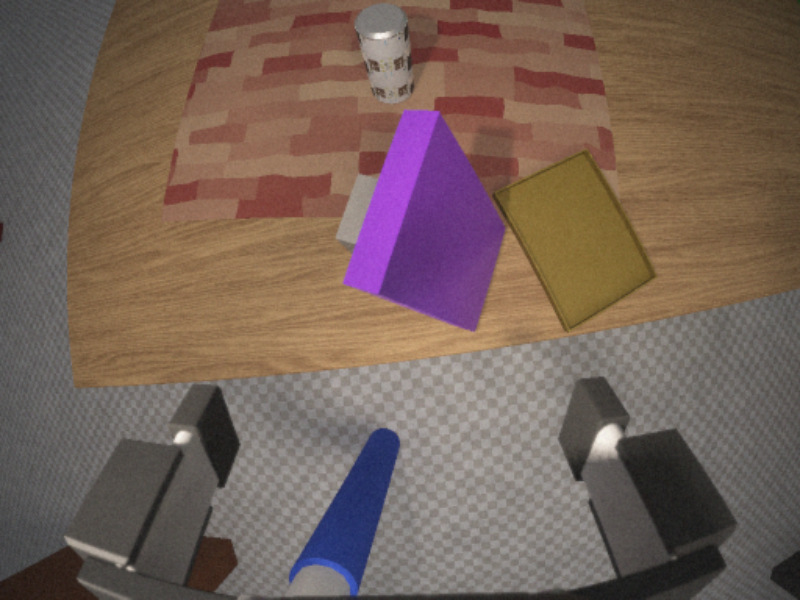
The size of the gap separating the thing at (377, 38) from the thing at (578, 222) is 162 mm.
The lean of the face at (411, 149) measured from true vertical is 69°.
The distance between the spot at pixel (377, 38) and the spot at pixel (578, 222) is 297 mm.
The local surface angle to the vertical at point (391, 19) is 89°.
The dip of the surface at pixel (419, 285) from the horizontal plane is 69°.
